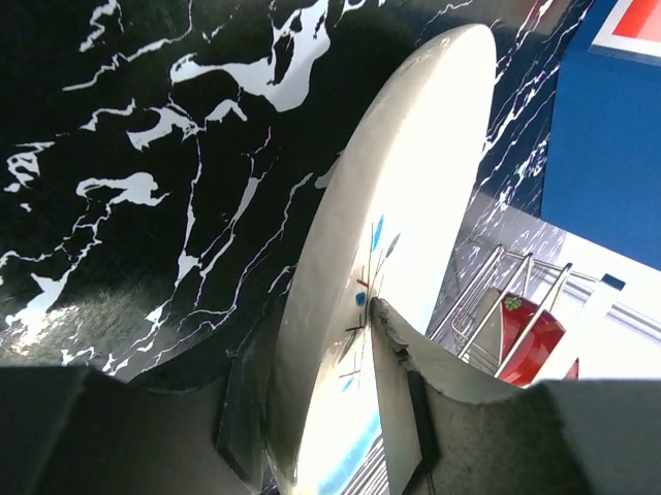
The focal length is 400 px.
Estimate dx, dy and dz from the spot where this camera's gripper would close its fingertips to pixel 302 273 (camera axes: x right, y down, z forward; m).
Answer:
(-0.006, -0.013, -0.043)

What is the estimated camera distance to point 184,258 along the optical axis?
0.134 metres

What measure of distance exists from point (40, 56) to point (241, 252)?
0.085 metres

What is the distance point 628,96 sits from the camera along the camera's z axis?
28.6 cm

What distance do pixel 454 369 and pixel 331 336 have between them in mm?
37

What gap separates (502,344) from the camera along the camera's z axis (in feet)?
0.939

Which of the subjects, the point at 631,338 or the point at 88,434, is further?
the point at 631,338

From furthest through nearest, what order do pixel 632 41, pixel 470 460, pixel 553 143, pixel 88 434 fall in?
pixel 553 143 > pixel 632 41 > pixel 470 460 > pixel 88 434

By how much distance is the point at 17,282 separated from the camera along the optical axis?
0.326ft

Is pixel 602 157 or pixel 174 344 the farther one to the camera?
pixel 602 157

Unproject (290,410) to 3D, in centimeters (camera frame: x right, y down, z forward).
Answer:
(-1.1, 4.3, 10.7)

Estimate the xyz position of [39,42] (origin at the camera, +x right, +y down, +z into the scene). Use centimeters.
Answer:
(-5.9, -4.2, 8.0)

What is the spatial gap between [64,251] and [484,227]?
1.097 feet

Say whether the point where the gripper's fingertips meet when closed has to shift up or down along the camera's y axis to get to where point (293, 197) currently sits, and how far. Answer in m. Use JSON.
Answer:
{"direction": "up", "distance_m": 0.041}

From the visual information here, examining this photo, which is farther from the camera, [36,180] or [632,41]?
[632,41]

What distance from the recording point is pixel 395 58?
0.161 metres

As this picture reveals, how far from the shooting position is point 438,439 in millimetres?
62

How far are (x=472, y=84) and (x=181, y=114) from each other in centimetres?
12.5

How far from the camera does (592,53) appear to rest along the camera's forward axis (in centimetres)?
28.4

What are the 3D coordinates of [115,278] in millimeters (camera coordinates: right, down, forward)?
(-64, 8, 119)

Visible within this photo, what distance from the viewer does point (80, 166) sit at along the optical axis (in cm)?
9.7

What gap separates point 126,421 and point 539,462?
41mm

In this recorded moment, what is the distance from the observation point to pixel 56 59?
0.274 ft

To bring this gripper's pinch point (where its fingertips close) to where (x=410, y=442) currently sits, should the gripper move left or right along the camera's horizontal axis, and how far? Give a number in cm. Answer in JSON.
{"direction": "right", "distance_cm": 1.7}

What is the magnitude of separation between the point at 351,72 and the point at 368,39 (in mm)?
13

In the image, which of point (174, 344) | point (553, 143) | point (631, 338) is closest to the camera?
point (174, 344)

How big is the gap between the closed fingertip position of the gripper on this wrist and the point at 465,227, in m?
0.212
